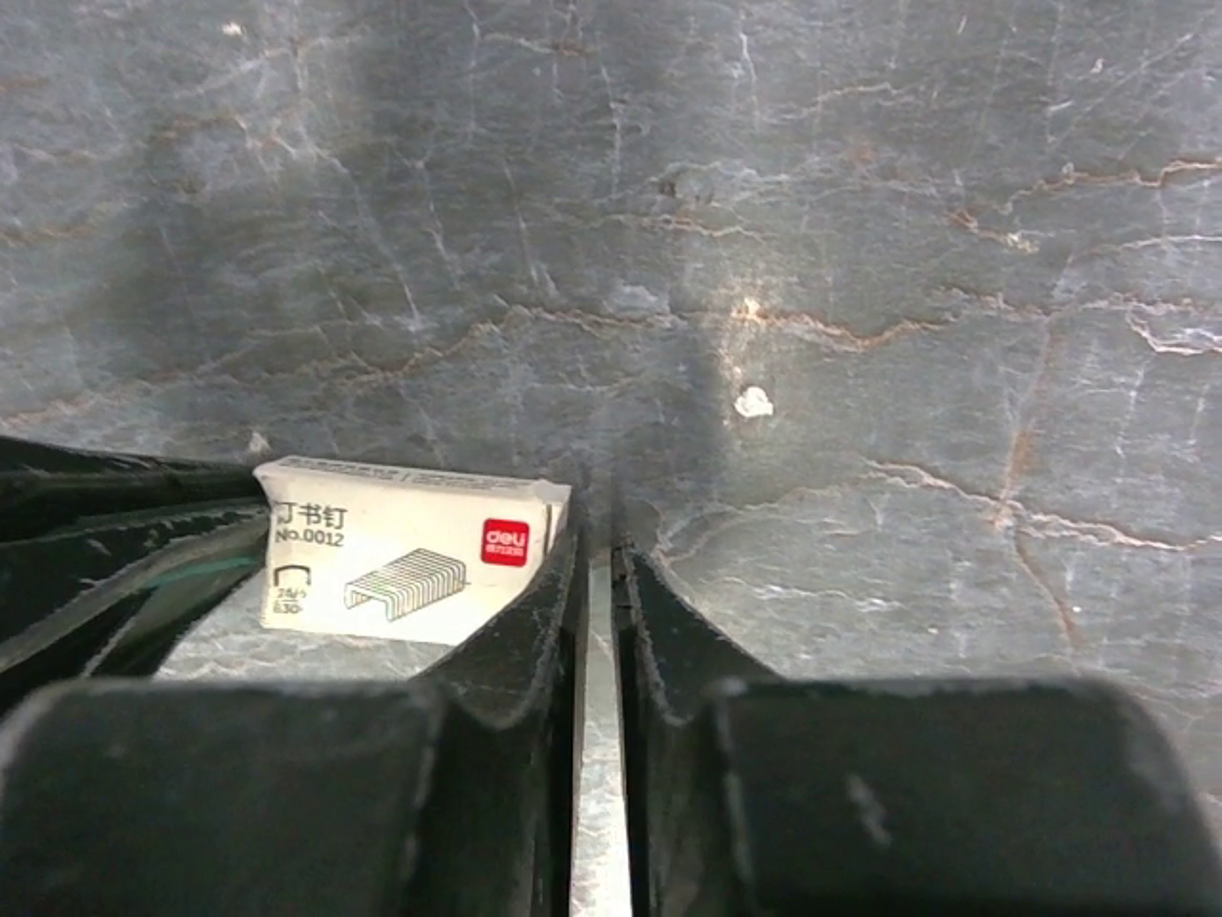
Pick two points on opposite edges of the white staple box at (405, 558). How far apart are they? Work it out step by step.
Actual size ≈ 3.2 cm
Opposite edges: (397, 638), (414, 471)
Size in pixels = √((414 − 397)² + (638 − 471)²) = 168 px
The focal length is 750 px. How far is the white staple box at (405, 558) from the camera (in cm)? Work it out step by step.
Distance = focal length × actual size / size in pixels = 750 × 3.2 / 168 = 14.3 cm
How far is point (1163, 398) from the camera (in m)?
0.142
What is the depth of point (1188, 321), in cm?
13.8
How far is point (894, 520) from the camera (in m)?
0.151
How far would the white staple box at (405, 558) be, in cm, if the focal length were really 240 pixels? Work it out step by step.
Distance = focal length × actual size / size in pixels = 240 × 3.2 / 168 = 4.6 cm
